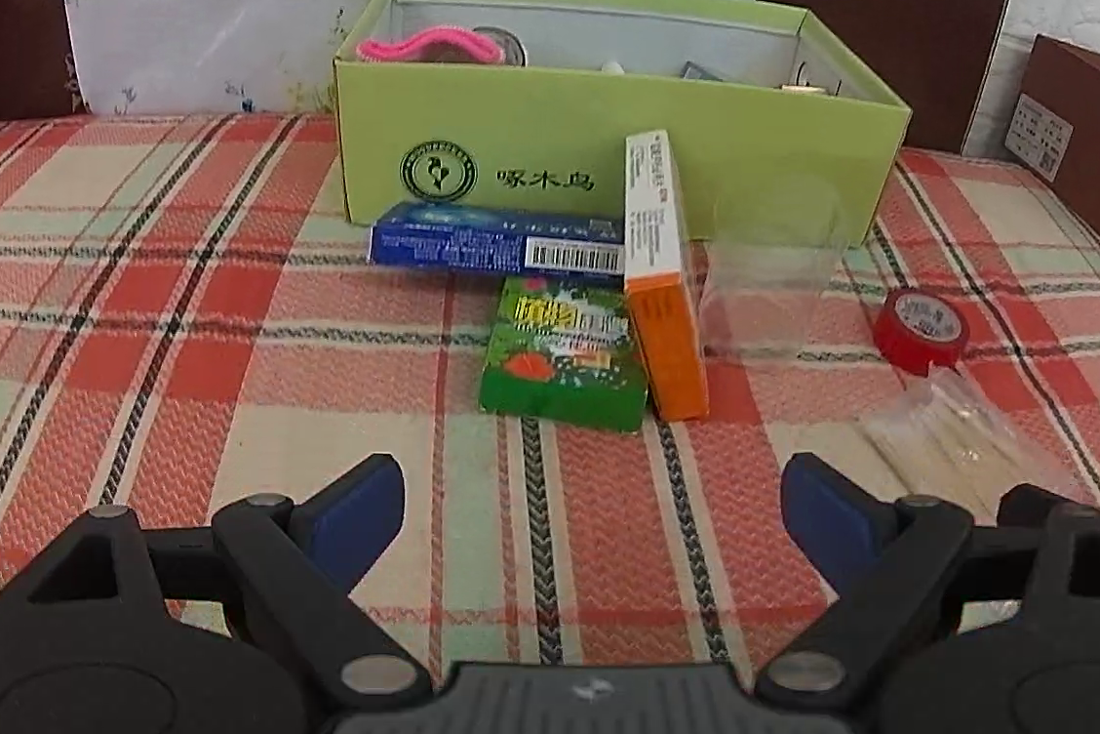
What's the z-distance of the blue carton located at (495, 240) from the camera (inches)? 11.4 in
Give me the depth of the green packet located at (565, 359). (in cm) 26.1 cm
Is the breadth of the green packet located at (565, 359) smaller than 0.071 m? yep
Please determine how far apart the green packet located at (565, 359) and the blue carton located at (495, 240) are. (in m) 0.061 m
